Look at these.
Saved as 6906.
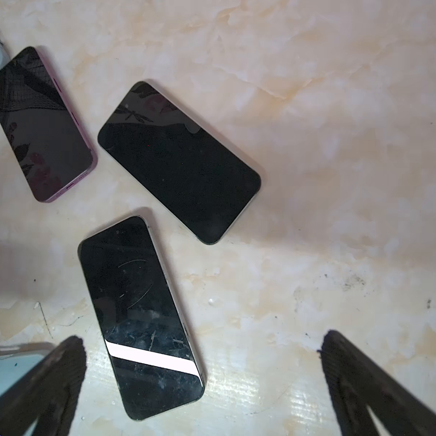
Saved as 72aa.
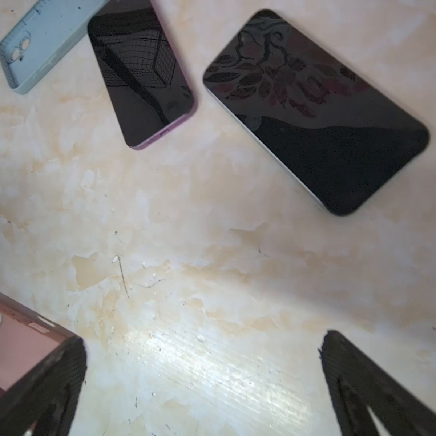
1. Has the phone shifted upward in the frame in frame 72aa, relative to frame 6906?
yes
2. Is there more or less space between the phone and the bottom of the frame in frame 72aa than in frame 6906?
more
